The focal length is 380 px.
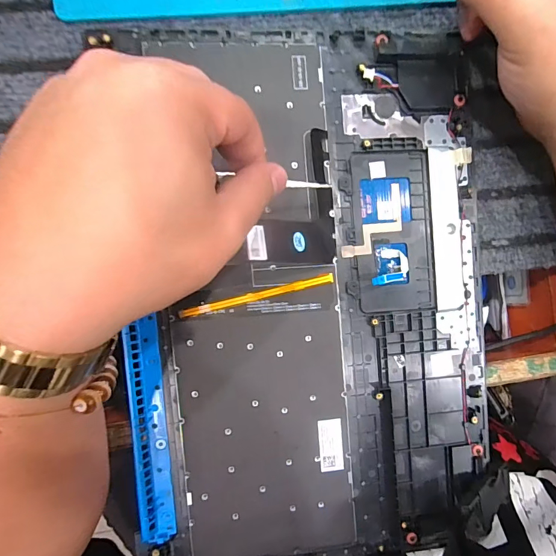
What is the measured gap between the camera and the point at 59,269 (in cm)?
13.6

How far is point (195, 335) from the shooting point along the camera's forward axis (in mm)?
254

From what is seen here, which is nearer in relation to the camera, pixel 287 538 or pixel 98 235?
pixel 98 235

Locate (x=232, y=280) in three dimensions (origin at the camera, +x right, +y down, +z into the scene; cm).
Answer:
(-2.8, 0.3, 25.7)

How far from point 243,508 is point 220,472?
30 mm

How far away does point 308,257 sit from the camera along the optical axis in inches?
10.11

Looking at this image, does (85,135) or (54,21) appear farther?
(54,21)

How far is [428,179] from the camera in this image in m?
0.26

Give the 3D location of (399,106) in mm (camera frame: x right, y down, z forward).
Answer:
(84, -114, 264)

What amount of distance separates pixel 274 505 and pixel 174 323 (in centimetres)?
13.8

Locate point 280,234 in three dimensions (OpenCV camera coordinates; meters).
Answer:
(0.003, -0.026, 0.257)

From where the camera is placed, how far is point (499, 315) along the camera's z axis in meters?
0.33

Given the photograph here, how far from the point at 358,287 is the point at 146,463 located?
0.585ft

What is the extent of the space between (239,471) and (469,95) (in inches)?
11.88

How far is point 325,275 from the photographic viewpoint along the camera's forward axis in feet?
0.84

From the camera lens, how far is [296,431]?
247mm

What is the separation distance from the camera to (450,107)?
0.855 feet

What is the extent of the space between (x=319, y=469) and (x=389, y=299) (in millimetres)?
126

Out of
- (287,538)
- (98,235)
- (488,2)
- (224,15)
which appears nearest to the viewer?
(98,235)

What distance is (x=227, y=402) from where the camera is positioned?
0.25m

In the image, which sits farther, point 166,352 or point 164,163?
point 166,352

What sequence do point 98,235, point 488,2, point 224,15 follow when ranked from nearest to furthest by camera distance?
1. point 98,235
2. point 488,2
3. point 224,15

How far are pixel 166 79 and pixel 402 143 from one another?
0.16m
